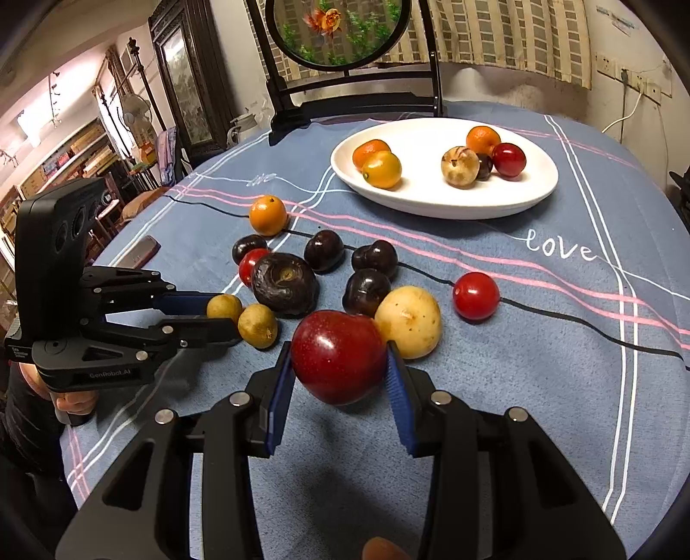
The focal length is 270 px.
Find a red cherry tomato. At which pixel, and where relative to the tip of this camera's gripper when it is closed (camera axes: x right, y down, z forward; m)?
[475, 296], offset (0.074, -0.028, 0.006)

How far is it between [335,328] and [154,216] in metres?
0.464

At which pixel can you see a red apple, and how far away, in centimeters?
(339,356), 9.5 centimeters

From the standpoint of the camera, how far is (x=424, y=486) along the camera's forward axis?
92 mm

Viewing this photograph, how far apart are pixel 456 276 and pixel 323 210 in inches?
5.81

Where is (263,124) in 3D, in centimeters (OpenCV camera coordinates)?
(-34.7, -70.1, 99.4)

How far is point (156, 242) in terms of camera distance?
12.24 inches

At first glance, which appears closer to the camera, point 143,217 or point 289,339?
point 289,339

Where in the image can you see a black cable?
(602, 333)

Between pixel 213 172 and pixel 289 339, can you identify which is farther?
pixel 213 172

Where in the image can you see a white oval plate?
[535,190]

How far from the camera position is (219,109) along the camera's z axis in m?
1.194

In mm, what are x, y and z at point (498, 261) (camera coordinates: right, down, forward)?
(114, -15, 169)

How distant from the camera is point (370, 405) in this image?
0.128 m

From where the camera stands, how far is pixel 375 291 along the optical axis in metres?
0.154

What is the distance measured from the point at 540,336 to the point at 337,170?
8.64 inches

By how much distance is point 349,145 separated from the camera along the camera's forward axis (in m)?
0.304

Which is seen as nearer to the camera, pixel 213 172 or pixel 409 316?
pixel 409 316

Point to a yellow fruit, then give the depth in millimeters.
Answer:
(409,322), 121 millimeters

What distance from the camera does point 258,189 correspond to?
326mm

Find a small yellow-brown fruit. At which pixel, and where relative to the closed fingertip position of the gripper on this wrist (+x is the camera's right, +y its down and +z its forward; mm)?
[258,325], offset (-53, -9, 28)

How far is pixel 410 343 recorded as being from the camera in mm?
122

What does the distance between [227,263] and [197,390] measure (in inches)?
5.08
